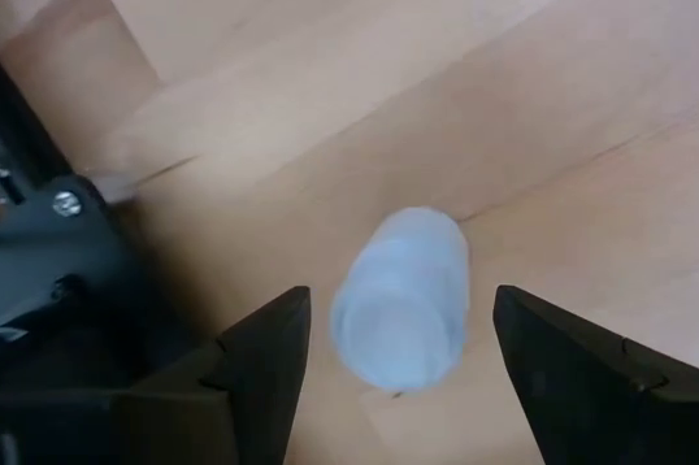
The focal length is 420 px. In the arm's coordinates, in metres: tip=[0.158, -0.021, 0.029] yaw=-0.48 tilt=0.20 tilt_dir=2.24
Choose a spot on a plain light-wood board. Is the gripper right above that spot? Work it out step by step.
Plain light-wood board: pixel (556, 116)
Spot straight below the gripper: (401, 308)
Offset right in the picture ~ 0.043 m
Offset up in the picture ~ 0.049 m
Picture right, in the arm's axes = (cos(yaw), sin(yaw)) = (cos(-0.48), sin(-0.48)) = (0.887, -0.462)
Picture up, in the arm's axes = (-sin(yaw), cos(yaw)) = (0.462, 0.887)
Move = offset right * picture right + offset up * picture up = 0.043 * (0.887, -0.462) + 0.049 * (0.462, 0.887) = (0.061, 0.024) m
Goal = tip + move = (0.158, -0.021) + (0.061, 0.024) = (0.219, 0.003) m
Length of the move = sqrt(0.061**2 + 0.024**2) = 0.066 m
Lined up (within 0.02 m)? 0.066 >= 0.02, so no
